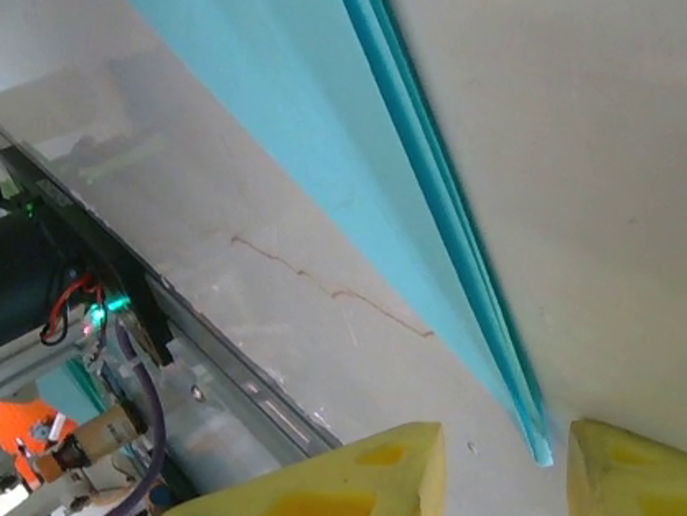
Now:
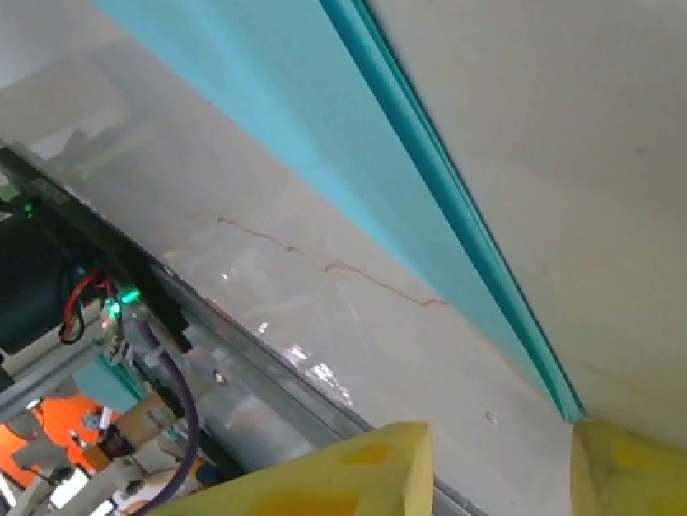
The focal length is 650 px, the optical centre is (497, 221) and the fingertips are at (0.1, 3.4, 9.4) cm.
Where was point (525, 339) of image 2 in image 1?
[508, 378]
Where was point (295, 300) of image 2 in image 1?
[296, 323]
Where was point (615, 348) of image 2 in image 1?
[592, 387]
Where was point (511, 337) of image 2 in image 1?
[496, 374]
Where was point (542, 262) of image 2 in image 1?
[540, 305]
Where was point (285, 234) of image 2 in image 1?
[297, 258]
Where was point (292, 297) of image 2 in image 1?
[293, 319]
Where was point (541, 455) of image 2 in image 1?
[512, 490]
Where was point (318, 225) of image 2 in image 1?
[332, 252]
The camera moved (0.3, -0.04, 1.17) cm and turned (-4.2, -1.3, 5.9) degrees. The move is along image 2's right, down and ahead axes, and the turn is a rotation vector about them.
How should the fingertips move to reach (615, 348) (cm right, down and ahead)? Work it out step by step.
In image 1: (592, 387)
Lens distortion: small
Without the rotation = (592, 387) rotated by (4.2, 1.3, -5.9) degrees = (619, 327)
Parallax in y = 327 − 348 = -21 px
Pixels from centre = 327 − 221 = 106 px
Depth = (focal length × move down − pixels from centre × move ahead) / parallax = (650 × (-0.04) − 106 × 1.17) / (-21) = (-26 − 124.02) / (-21) = -150.02 / (-21) = 7.1 cm
Right of the camera = (x − centre x) × depth / focal length = (615 − 497) × 7.1 / 650 = 1.3 cm
Down from the camera = (y − centre y) × depth / focal length = (348 − 221) × 7.1 / 650 = 1.4 cm
Offset = (right, down, depth) − fingertips = (1.3, 1.4, 7.1) − (0.1, 3.4, 9.4) = (1.2, -2.0, -2.3) cm
Between the fingers? no
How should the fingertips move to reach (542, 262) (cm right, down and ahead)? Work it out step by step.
In image 1: (540, 305)
Lens distortion: small
Without the rotation = (540, 305) rotated by (4.2, 1.3, -5.9) degrees = (560, 252)
Parallax in x = 560 − 542 = 18 px
Pixels from centre = 560 − 497 = 63 px
Depth = (focal length × move right − pixels from centre × move ahead) / parallax = (650 × 0.3 − 63 × 1.17) / 18 = (195 − 73.71) / 18 = 121.29 / 18 = 6.7 cm
Right of the camera = (x − centre x) × depth / focal length = (542 − 497) × 6.7 / 650 = 0.5 cm
Down from the camera = (y − centre y) × depth / focal length = (262 − 221) × 6.7 / 650 = 0.4 cm
Offset = (right, down, depth) − fingertips = (0.5, 0.4, 6.7) − (0.1, 3.4, 9.4) = (0.4, -3.0, -2.7) cm
Between the fingers? no
